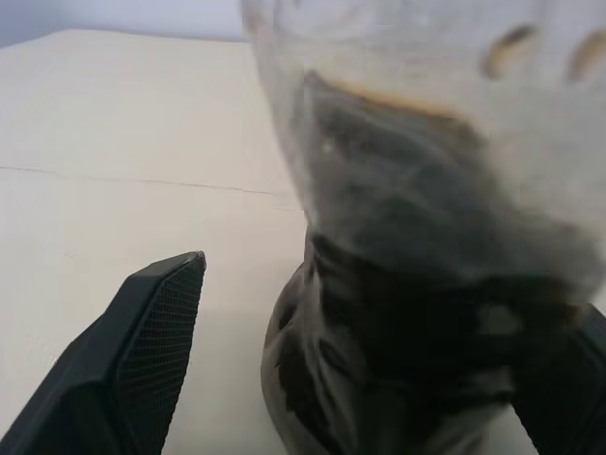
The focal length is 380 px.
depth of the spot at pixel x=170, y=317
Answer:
3.0 inches
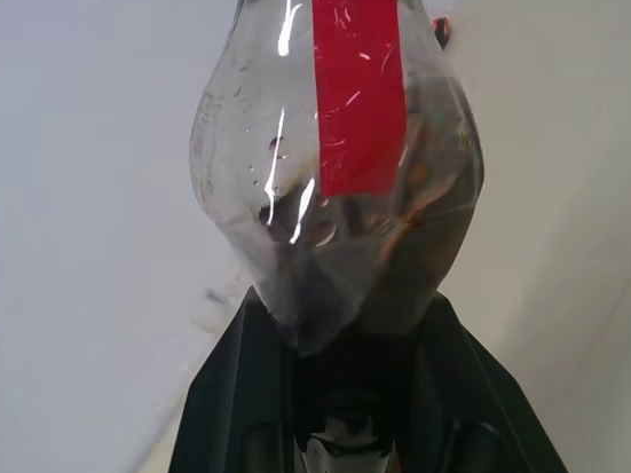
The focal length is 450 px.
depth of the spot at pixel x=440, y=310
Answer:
2.9 inches
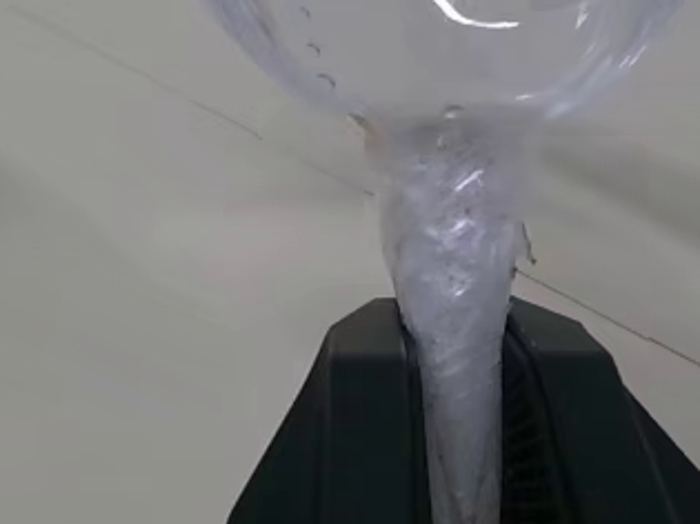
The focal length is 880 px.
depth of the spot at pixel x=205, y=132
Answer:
9.2 inches
